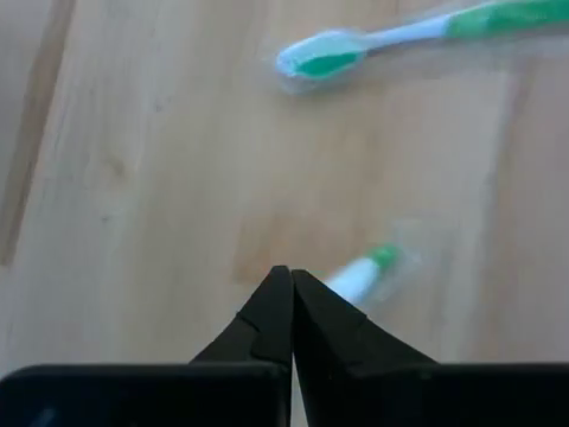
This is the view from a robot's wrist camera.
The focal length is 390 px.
Q1. From where this photo was taken, how far away is the surface at (561, 167)? Use a full sentence.
A1. The depth of the surface at (561, 167) is 193 millimeters.

Q2. Distance between the surface at (531, 171) and the surface at (382, 163) please
Use a full sentence.
A2. The 3D distance between the surface at (531, 171) and the surface at (382, 163) comes to 71 millimeters.

Q3. What's the depth to the surface at (108, 93)? Use a full sentence.
A3. The z-distance from the camera to the surface at (108, 93) is 185 millimeters.

